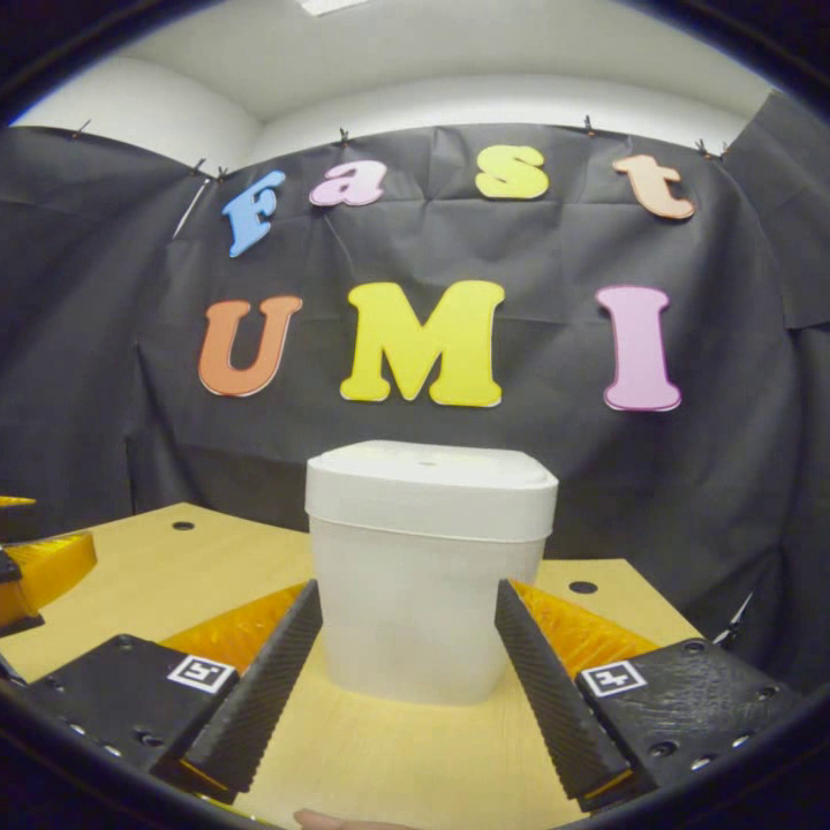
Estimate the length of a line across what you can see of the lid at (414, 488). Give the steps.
Actual size: about 18.8 cm
Edge pixels: (306, 480), (555, 499)
Size in the image = sqrt((555 - 306)^2 + (499 - 480)^2) = 250 px
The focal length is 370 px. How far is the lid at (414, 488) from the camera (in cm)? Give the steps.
Depth = focal length * actual size / size in the image = 370 * 18.8 / 250 = 27.8 cm
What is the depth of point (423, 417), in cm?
77.8
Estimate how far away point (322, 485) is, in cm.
27.1
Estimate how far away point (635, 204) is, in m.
0.628
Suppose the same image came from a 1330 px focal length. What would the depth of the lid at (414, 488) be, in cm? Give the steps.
Depth = focal length * actual size / size in the image = 1330 * 18.8 / 250 = 100.0 cm
